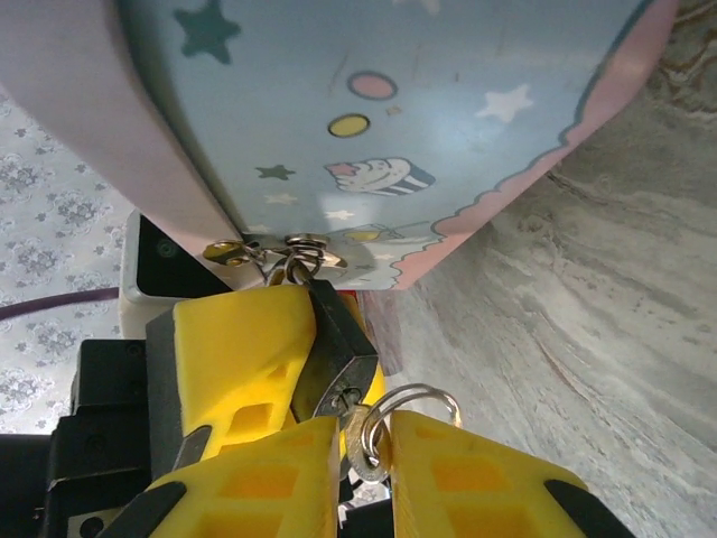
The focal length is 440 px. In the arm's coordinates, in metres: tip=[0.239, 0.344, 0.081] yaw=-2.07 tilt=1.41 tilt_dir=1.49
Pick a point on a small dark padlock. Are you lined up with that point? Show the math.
Small dark padlock: pixel (333, 337)
Spot straight below the gripper: (634, 381)
Gap right in the image ≈ -0.021 m
Gap up in the image ≈ 0.008 m
Image right, in the arm's axes = (cos(yaw), sin(yaw)) = (cos(-2.07), sin(-2.07)) = (-0.479, -0.878)
Image up, in the arm's axes = (-sin(yaw), cos(yaw)) = (0.878, -0.479)
Move = gap right × image right + gap up × image up = -0.021 × (-0.479, -0.878) + 0.008 × (0.878, -0.479) = (0.017, 0.015) m
Goal = tip + move = (0.239, 0.344) + (0.017, 0.015) = (0.256, 0.359) m
Length of the move = √(0.017² + 0.015²) = 0.023 m
Lined up (within 0.02 m)? 0.023 ≥ 0.02, so no
